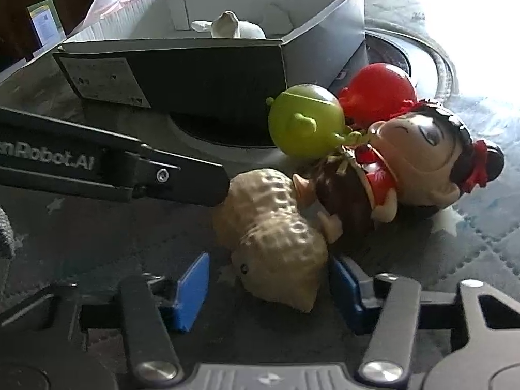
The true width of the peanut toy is 1.3 inches.
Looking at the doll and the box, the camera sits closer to the doll.
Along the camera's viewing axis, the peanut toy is 5.3 inches out.
